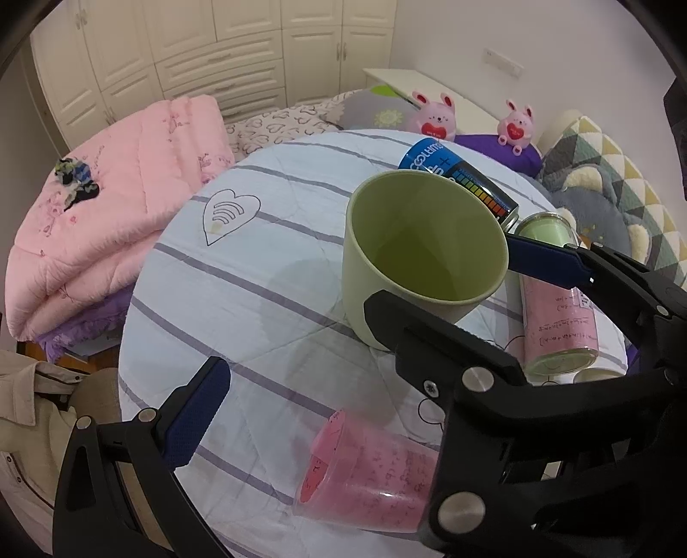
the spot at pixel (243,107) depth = 1402 mm
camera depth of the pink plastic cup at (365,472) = 96 mm
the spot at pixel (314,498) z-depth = 88 mm
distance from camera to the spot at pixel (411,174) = 127 mm
